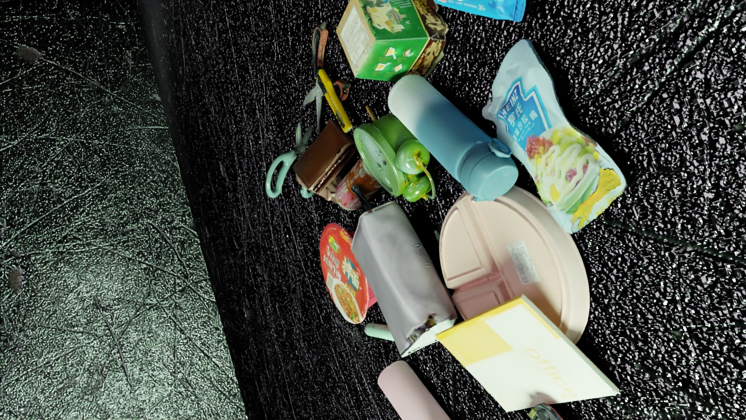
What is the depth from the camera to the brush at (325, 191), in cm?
103.6
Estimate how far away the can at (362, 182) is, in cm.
91.1
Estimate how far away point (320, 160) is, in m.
0.98
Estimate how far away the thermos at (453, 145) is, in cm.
65.9
